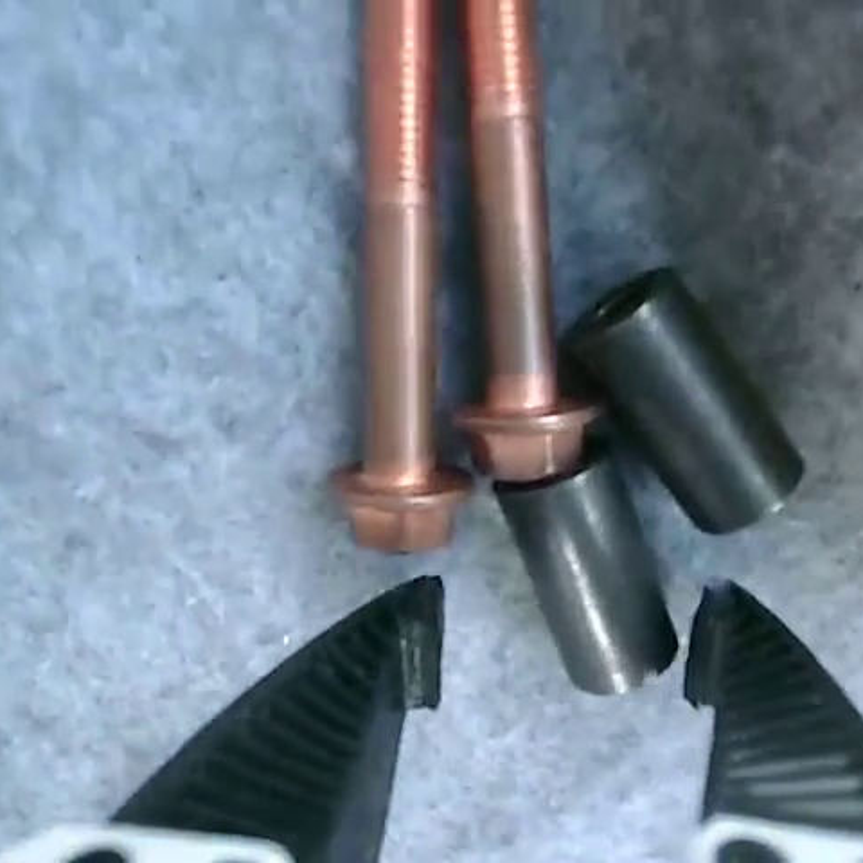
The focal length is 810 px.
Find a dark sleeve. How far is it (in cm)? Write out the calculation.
Pixel: (587, 572)
Opposite edges: (534, 593), (649, 546)
Size in pixels = √((649 − 534)² + (593 − 546)²) = 124 px
Real size ≈ 1.7 cm
Depth = focal length × real size / size in pixels = 810 × 1.7 / 124 = 11.1 cm
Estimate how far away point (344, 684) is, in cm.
9.7
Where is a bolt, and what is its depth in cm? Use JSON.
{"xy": [513, 236], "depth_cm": 10.3}
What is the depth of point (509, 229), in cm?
10.3
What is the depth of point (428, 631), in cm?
10.9
